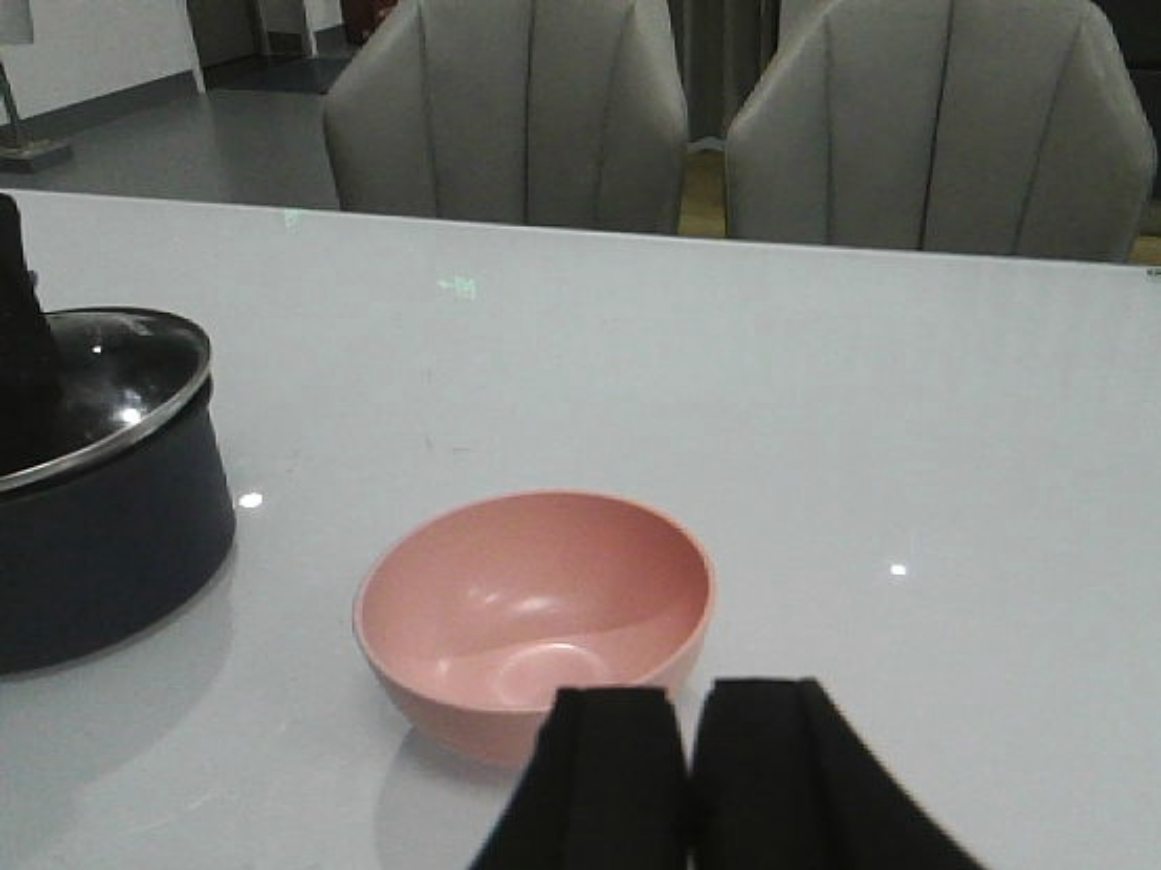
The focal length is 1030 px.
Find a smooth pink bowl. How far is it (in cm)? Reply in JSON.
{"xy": [535, 609], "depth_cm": 44.2}
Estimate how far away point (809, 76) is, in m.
1.201
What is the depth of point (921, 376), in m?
0.668
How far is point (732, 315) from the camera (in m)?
0.757
